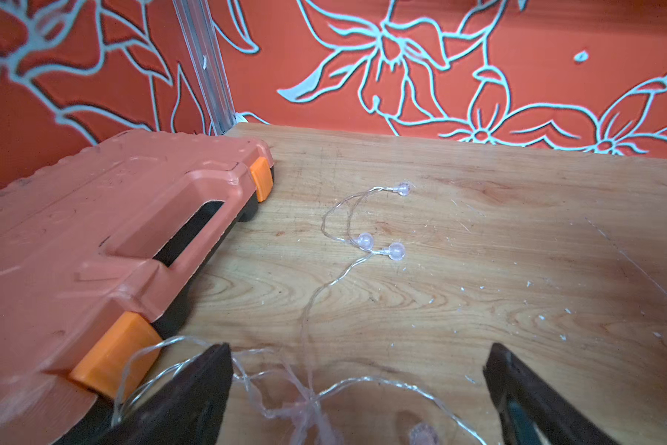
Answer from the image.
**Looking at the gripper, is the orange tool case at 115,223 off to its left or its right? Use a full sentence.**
With the gripper as reference, the orange tool case at 115,223 sits to the left.

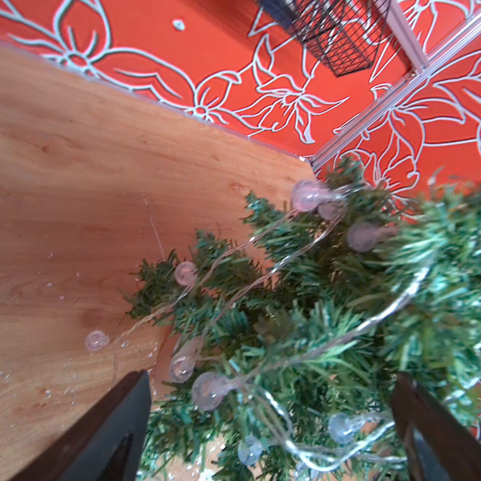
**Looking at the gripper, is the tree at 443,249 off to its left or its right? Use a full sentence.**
With the gripper as reference, the tree at 443,249 sits to the right.

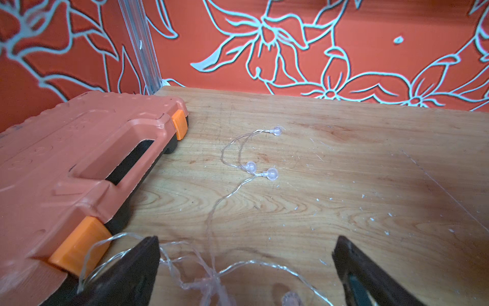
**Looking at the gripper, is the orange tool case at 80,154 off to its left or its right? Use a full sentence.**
With the gripper as reference, the orange tool case at 80,154 sits to the left.

